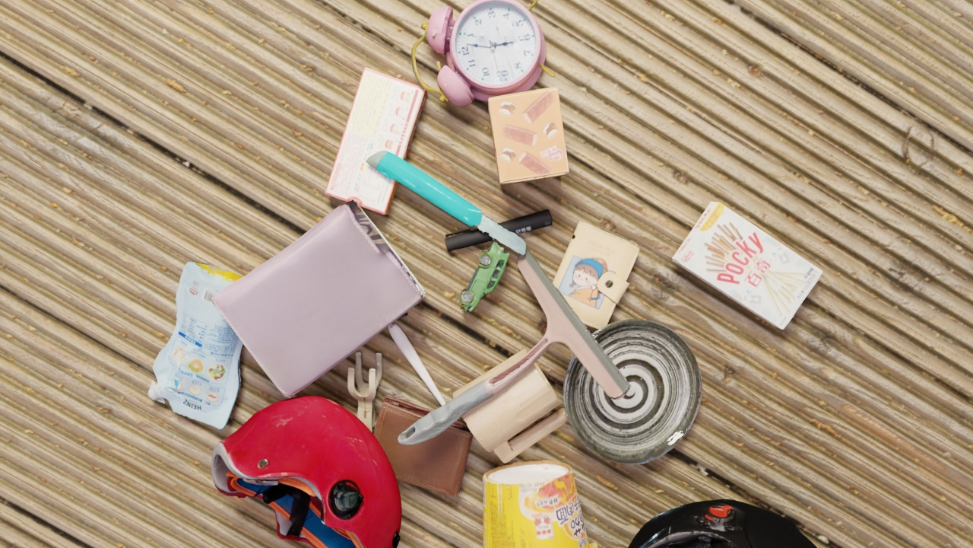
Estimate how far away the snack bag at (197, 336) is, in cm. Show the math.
Endpoints: (229, 271), (184, 417)
Real size ≈ 18.7 cm
Size in the image = √((229 − 184)² + (417 − 271)²) = 153 px
Focal length ≈ 700 px
Distance from the camera = focal length × real size ÷ size in the image = 700 × 18.7 ÷ 153 = 85.6 cm
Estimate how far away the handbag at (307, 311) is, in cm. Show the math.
Endpoints: (246, 349), (390, 246)
Real size ≈ 20.4 cm
Size in the image = √((390 − 246)² + (349 − 246)²) = 177 px
Distance from the camera = focal length × real size ÷ size in the image = 700 × 20.4 ÷ 177 = 80.7 cm
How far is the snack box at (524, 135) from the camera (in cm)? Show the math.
Endpoints: (522, 92), (535, 180)
Real size ≈ 10.2 cm
Size in the image = √((535 − 522)² + (180 − 92)²) = 89 px
Distance from the camera = focal length × real size ÷ size in the image = 700 × 10.2 ÷ 89 = 80.2 cm
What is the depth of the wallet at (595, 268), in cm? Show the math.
Endpoints: (621, 237), (584, 324)
Real size ≈ 11.5 cm
Size in the image = √((621 − 584)² + (324 − 237)²) = 95 px
Distance from the camera = focal length × real size ÷ size in the image = 700 × 11.5 ÷ 95 = 84.7 cm
